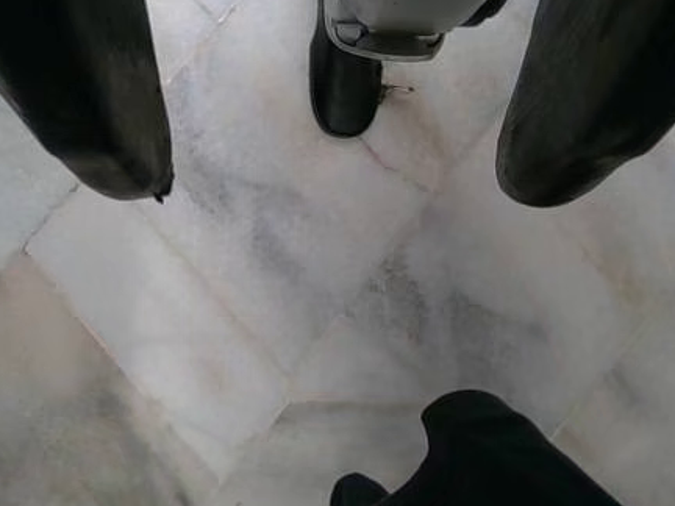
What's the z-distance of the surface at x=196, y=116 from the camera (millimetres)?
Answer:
approx. 614 millimetres
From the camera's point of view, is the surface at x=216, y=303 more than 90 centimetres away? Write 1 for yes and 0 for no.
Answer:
0
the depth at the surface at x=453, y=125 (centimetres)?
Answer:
approx. 63.9 centimetres
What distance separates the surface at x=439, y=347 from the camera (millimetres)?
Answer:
approx. 653 millimetres
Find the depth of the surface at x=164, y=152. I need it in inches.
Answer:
approx. 3.8 inches
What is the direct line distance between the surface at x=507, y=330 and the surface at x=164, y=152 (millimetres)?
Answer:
approx. 605 millimetres
